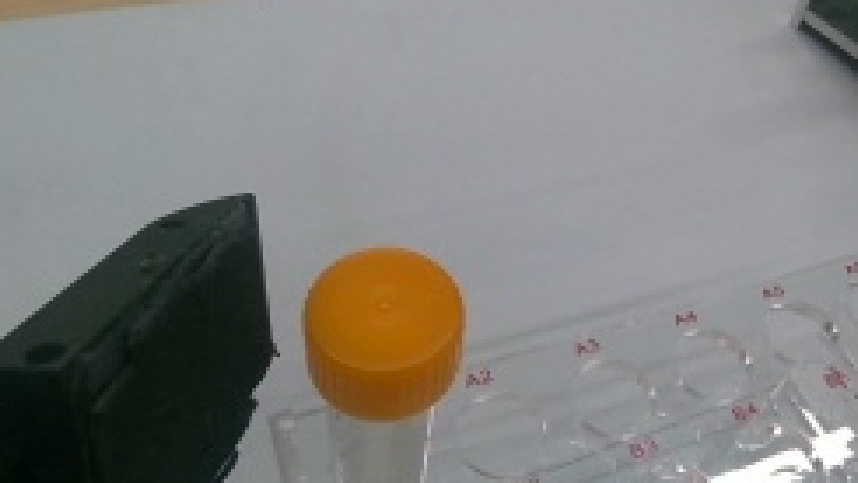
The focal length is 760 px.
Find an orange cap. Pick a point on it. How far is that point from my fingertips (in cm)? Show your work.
Where the fingertips would meet: at (589, 230), depth: about 11.2 cm
Orange cap: at (383, 309), depth: about 9.7 cm
Ahead = object depth - fingertip depth = 9.7 - 11.2 = -1.5 cm
Right of the fingertips: about -2.8 cm
Down from the fingertips: about 1.0 cm
Total distance = sqrt(ahead^2 + right^2 + down^2) = sqrt((-1.5)^2 + (-2.8)^2 + 1.0^2) = 3.3 cm
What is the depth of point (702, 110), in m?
0.335
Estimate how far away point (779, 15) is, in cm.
39.5
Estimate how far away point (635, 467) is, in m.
0.142
